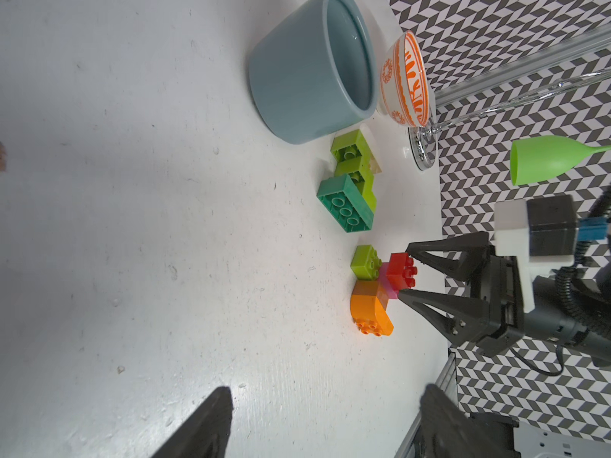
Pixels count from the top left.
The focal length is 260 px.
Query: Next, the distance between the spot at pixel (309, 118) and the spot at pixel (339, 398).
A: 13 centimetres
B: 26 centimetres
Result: B
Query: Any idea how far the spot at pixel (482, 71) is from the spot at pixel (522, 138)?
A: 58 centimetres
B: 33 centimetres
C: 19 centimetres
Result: C
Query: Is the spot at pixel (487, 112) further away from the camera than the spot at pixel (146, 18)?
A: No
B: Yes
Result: B
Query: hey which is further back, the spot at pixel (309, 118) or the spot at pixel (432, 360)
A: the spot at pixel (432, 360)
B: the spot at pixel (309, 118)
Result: A
